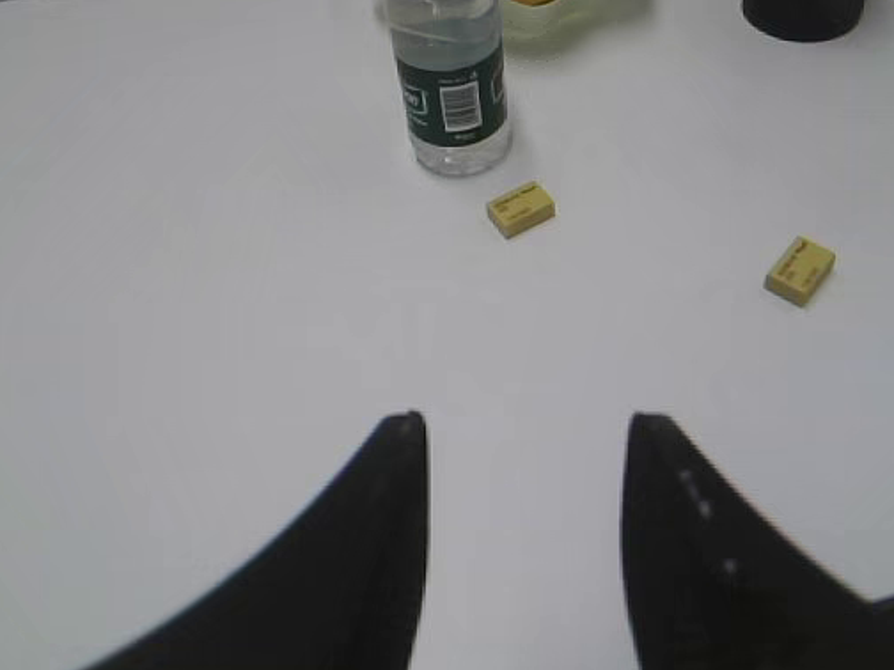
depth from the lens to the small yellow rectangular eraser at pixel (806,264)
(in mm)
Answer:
432 mm from the camera.
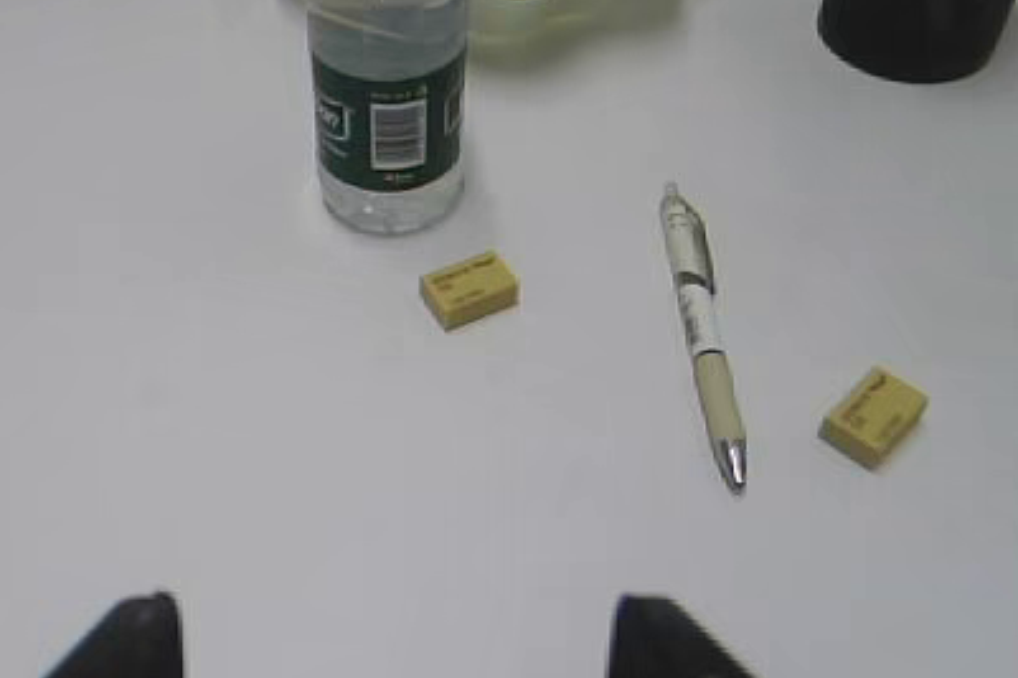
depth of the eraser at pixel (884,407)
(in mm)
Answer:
421 mm from the camera.
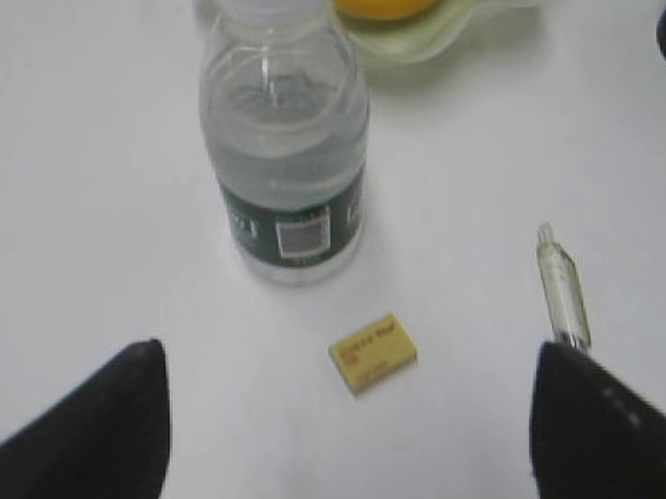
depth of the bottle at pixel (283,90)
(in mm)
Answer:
212 mm from the camera.
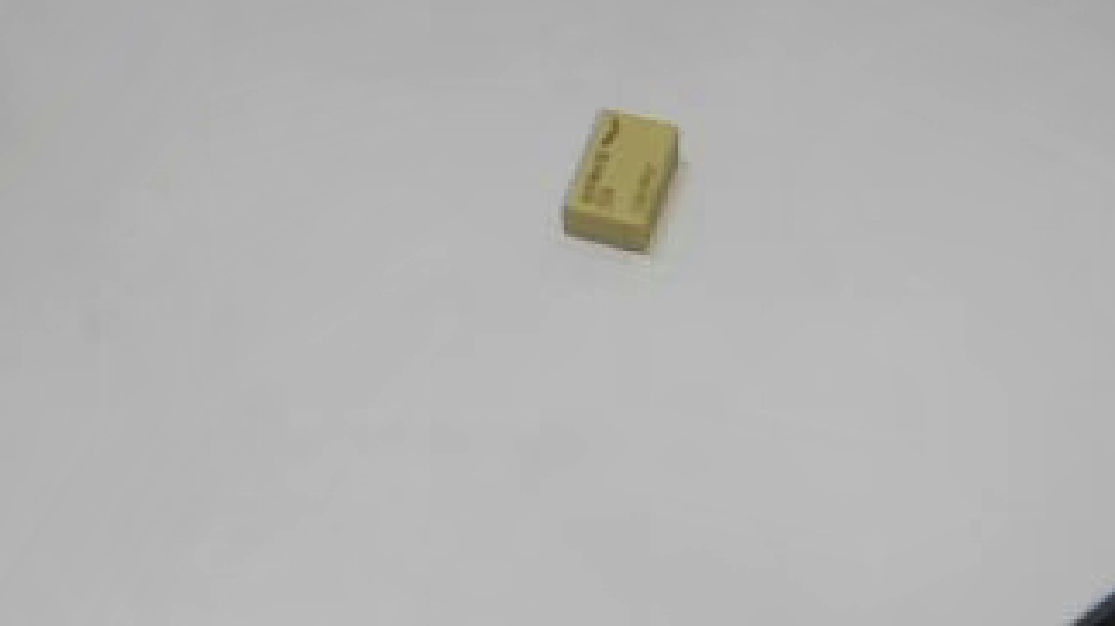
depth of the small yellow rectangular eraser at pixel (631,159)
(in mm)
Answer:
404 mm from the camera.
